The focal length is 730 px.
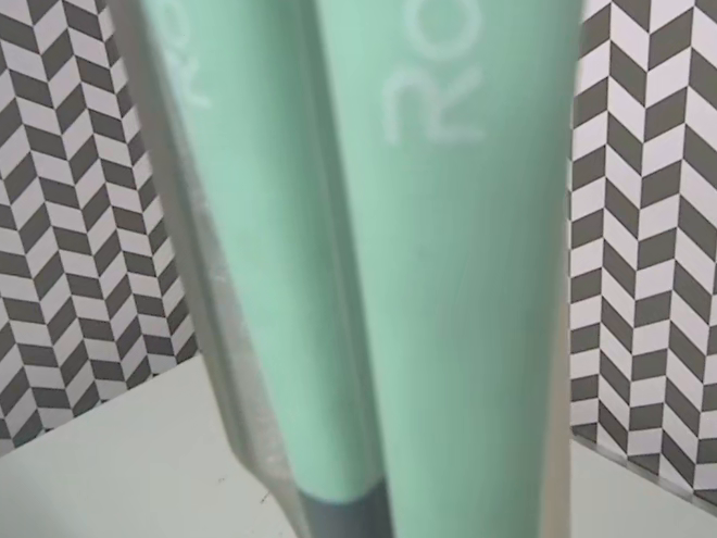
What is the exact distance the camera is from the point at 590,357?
0.510 meters

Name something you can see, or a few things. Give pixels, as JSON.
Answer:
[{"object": "mint-handled spatula", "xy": [458, 216]}]

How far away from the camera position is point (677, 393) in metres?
0.465

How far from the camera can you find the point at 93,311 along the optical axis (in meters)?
0.670

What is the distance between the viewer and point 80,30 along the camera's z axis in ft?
1.919

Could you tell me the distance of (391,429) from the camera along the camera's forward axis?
0.065m
